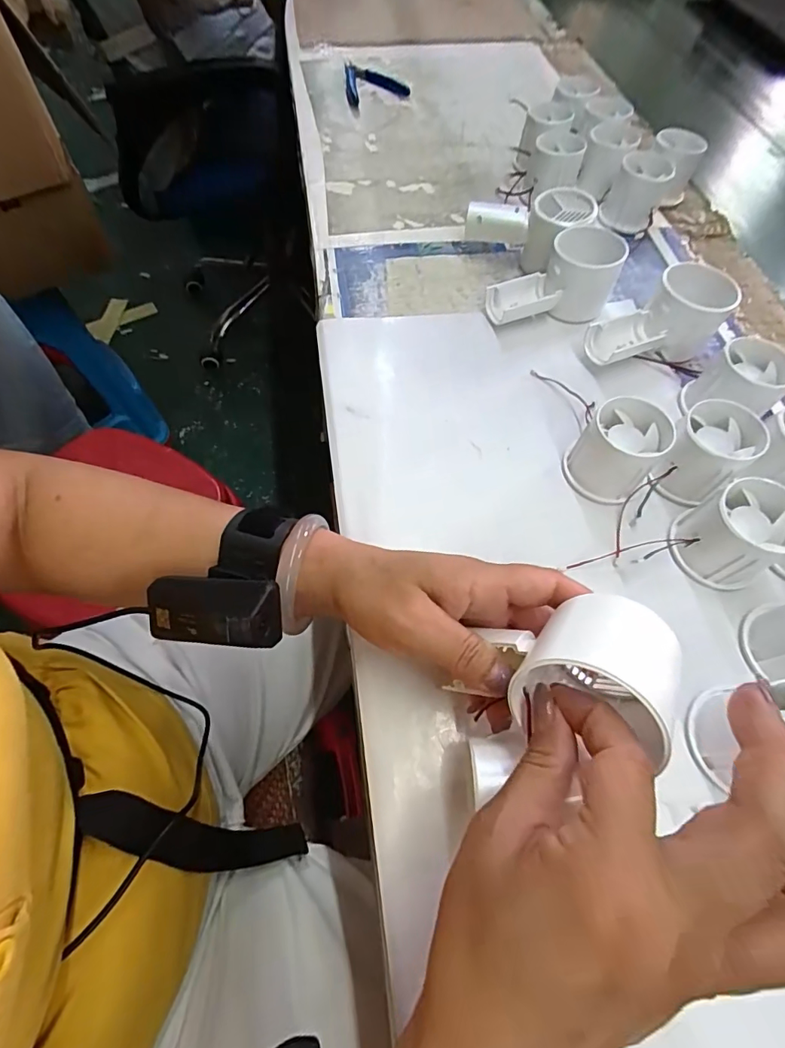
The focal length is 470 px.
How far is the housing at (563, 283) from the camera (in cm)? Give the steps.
Edges: (495, 326), (617, 234)
True span ≈ 12.9 cm
Apparent span = √((617 - 495)² + (326 - 234)²) = 153 px
Depth = focal length × true span / apparent span = 470 × 12.9 / 153 = 39.6 cm
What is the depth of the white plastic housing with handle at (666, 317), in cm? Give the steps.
Edges: (599, 366), (725, 273)
True span ≈ 12.6 cm
Apparent span = √((725 - 599)² + (366 - 273)²) = 157 px
Depth = focal length × true span / apparent span = 470 × 12.6 / 157 = 37.7 cm
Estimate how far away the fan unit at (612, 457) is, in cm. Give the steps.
Edges: (653, 404), (579, 494)
True span ≈ 8.0 cm
Apparent span = √((653 - 579)² + (494 - 404)²) = 117 px
Depth = focal length × true span / apparent span = 470 × 8.0 / 117 = 32.1 cm
